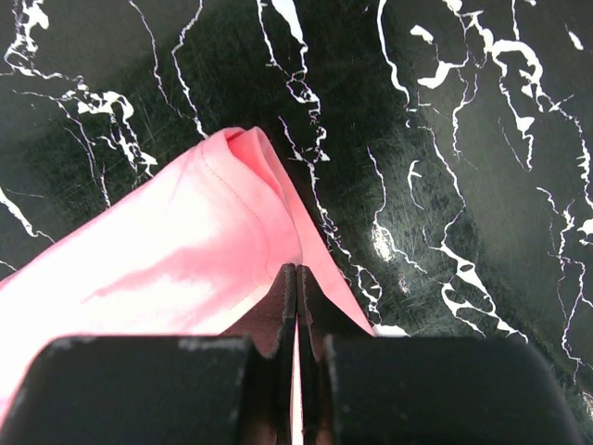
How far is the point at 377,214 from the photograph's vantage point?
20.2 centimetres

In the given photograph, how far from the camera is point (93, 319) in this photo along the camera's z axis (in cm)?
24.0

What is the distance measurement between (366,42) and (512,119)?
0.082 metres

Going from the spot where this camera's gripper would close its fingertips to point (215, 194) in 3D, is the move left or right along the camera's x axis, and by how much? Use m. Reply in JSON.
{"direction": "left", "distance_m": 0.044}

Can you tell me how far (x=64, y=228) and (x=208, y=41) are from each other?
0.144 meters

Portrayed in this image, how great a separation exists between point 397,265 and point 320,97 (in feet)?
0.341

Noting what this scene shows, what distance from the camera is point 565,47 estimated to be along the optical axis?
0.545ft

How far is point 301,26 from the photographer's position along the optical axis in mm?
173

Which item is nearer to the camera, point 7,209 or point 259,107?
point 259,107

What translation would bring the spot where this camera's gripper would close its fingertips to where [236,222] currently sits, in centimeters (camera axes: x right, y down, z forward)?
(-3.3, -2.2, 5.0)

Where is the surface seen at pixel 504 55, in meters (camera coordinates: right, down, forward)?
(0.096, -0.081, 0.169)

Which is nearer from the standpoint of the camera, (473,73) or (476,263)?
(473,73)

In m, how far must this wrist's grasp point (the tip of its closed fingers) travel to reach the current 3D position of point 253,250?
0.061

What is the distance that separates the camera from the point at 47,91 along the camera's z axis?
7.63 inches

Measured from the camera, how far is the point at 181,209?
0.667ft

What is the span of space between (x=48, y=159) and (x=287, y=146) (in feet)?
0.458

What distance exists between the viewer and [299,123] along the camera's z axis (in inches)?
7.43

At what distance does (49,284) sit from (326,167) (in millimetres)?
196

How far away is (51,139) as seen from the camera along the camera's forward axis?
0.203 meters

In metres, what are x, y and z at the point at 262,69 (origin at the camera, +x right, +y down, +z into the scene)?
(-0.019, -0.079, 0.181)

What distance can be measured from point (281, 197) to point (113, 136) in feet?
0.327

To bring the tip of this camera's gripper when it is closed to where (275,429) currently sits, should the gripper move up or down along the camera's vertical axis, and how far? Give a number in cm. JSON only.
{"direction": "down", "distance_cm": 1.7}

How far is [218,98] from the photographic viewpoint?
0.188m

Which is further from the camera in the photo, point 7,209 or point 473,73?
point 7,209

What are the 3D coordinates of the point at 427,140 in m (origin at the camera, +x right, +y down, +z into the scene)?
(0.066, -0.044, 0.186)
